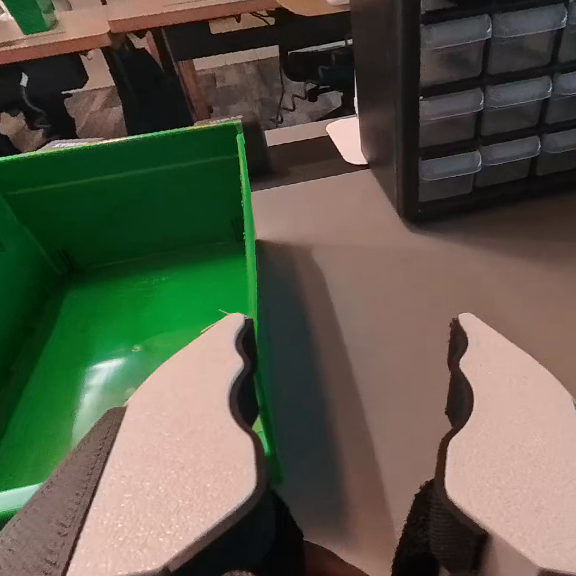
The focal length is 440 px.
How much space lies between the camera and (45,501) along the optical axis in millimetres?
74

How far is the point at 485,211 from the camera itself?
1.351 feet

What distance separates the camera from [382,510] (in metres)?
0.203

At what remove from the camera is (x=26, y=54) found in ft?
5.140

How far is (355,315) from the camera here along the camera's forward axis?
0.328 metres

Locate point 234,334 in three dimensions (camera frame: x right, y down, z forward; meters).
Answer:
(-0.012, 0.013, 0.116)

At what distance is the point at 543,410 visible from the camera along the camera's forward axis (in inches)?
3.10

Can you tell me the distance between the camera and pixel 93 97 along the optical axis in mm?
4034

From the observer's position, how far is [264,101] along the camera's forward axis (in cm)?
338.7

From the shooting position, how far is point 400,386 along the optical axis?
0.264 m

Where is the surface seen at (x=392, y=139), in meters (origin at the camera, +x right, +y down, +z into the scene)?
(0.096, -0.124, 0.390)

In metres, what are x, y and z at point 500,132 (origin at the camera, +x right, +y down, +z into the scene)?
(0.188, -0.132, 0.378)
